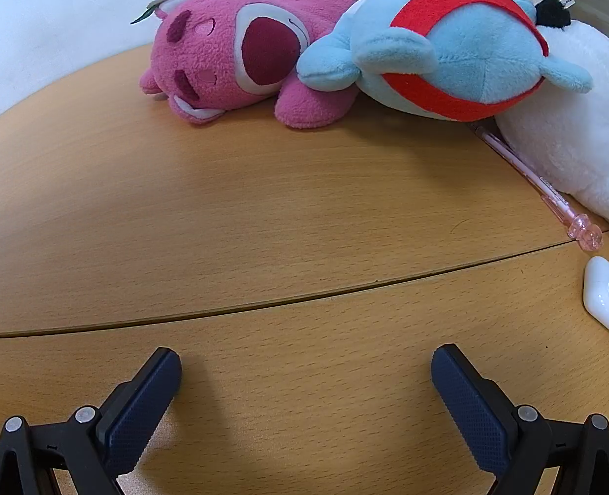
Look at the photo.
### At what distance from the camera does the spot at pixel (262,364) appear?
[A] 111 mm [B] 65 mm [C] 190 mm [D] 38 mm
A

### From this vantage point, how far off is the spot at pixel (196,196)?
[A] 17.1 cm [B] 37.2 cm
A

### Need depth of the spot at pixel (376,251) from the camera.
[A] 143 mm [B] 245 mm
A

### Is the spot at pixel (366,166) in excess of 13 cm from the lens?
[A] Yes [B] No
A

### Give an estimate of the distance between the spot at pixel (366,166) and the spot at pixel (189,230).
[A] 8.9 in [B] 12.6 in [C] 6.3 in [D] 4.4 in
D

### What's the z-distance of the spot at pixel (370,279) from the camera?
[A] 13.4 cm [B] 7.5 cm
A

